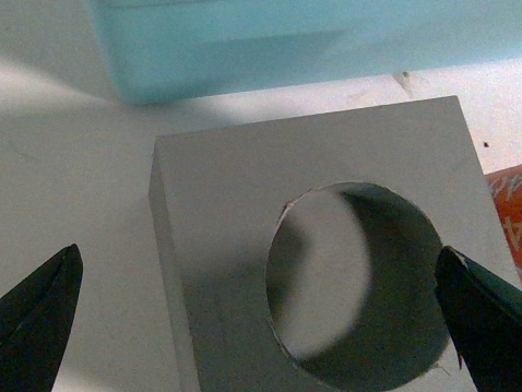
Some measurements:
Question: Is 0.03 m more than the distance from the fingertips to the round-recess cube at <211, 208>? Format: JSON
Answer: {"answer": true}

